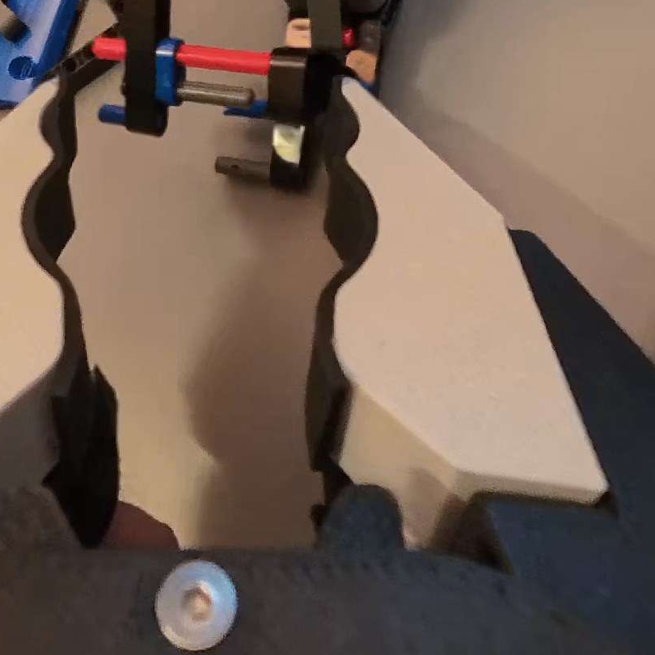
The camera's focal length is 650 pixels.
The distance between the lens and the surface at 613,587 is 0.066 meters.
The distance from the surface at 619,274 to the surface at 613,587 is 0.099 meters.
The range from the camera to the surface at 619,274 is 0.152 meters.
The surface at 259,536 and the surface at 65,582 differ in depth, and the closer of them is the surface at 65,582.
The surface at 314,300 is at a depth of 0.164 meters.
